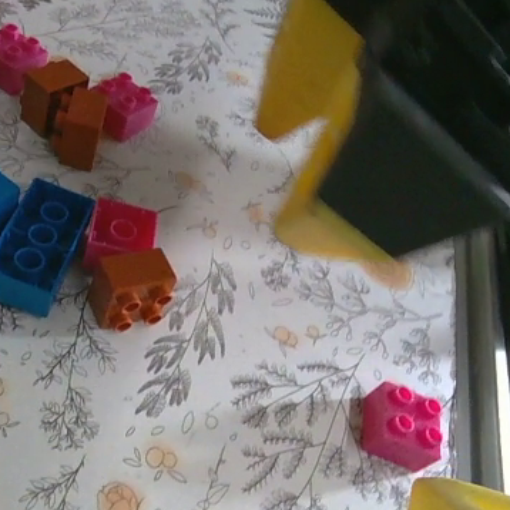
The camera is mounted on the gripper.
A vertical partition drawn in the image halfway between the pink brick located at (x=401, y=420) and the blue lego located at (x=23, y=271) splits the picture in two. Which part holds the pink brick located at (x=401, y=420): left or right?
right
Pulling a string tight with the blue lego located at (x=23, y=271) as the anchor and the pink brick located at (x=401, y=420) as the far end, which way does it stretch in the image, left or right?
right
